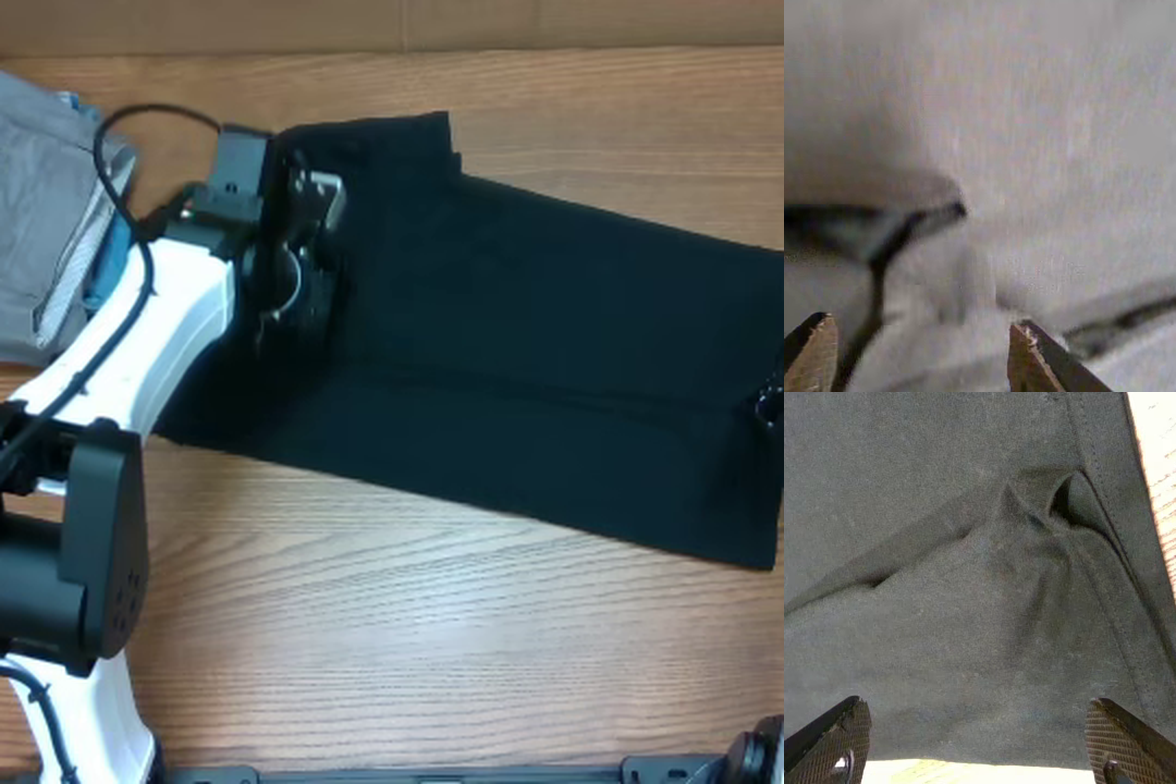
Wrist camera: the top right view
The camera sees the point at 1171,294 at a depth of 19.8 centimeters.
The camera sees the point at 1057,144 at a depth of 17.6 centimeters.
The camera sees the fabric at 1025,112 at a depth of 17.1 centimeters.
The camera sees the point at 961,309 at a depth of 16.6 centimeters.
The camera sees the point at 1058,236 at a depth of 17.8 centimeters.
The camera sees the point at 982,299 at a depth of 16.9 centimeters.
